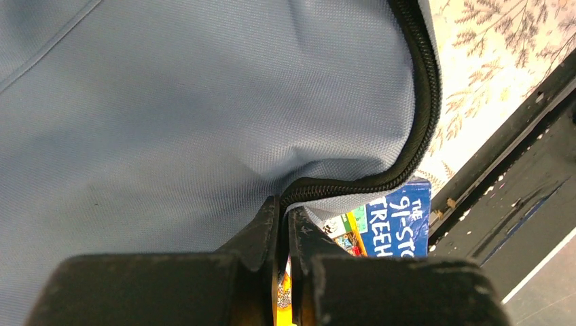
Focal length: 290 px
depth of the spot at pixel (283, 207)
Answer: 5.0 in or so.
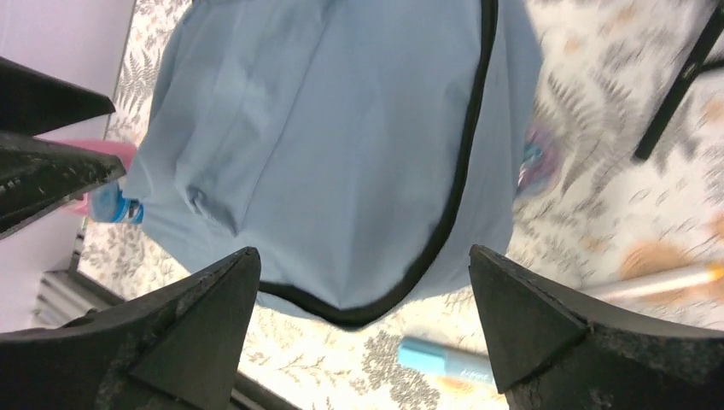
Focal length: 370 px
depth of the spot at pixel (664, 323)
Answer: 2.9 in or so.
